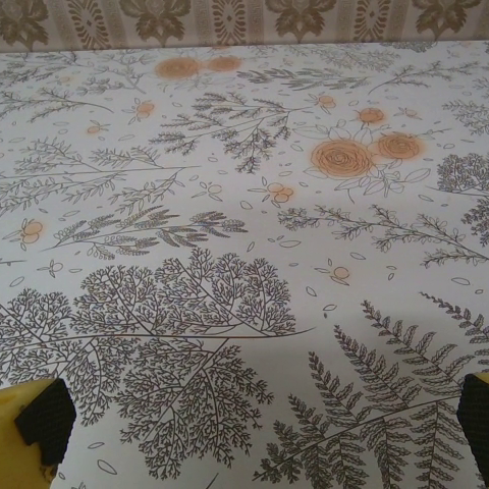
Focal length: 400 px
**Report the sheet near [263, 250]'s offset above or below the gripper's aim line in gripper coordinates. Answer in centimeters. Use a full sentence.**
For the arm to point straight at the sheet near [263, 250], its up/down shift in the end effector's frame is 2.2 cm down.

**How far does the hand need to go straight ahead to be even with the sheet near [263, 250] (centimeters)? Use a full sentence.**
In the pointing direction, the distance still to close between the jaws and the sheet near [263, 250] is 12.3 cm.

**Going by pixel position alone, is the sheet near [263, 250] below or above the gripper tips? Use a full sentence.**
The sheet near [263, 250] appears above the gripper tips in the frame.

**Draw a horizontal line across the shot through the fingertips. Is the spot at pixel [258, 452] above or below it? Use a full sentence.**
The spot at pixel [258, 452] appears below the fingertips in the shot.

